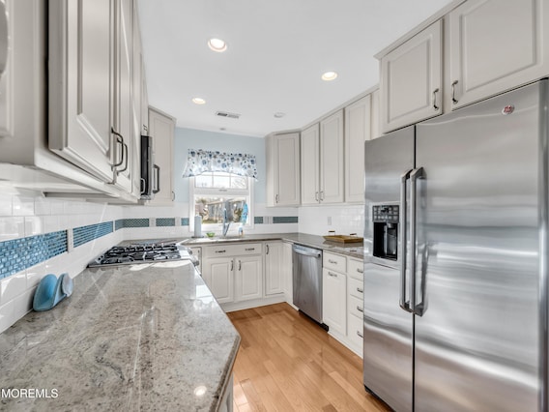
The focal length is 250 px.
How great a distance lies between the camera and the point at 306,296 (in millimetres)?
2836

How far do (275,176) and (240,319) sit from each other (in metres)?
1.89

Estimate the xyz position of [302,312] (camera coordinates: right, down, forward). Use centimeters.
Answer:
(33, 129, 304)

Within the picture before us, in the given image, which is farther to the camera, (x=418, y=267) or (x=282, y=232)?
(x=282, y=232)

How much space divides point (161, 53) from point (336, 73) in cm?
135

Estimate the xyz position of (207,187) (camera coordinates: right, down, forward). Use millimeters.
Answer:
(-947, -266, 3509)

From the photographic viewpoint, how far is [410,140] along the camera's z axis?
1.41 metres

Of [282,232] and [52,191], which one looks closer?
[52,191]

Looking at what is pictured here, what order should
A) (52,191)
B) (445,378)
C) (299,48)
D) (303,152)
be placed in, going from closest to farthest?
(52,191) → (445,378) → (299,48) → (303,152)

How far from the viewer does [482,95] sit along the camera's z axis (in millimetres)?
1230

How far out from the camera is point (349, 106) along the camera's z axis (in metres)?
2.58

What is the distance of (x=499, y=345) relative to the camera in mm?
1046

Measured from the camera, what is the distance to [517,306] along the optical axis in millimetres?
1001

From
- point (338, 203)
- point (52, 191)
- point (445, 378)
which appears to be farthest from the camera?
point (338, 203)

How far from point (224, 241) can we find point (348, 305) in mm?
1551

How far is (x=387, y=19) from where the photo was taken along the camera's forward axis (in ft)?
4.86

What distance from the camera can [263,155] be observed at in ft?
12.5

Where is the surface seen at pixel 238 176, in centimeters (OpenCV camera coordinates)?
(-54, -44, 370)

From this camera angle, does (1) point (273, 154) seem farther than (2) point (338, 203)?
Yes

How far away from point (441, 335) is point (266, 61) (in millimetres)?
2049

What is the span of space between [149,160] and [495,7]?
2.08 meters

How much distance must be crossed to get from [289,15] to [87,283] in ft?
6.08

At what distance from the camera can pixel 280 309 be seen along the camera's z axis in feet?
10.4
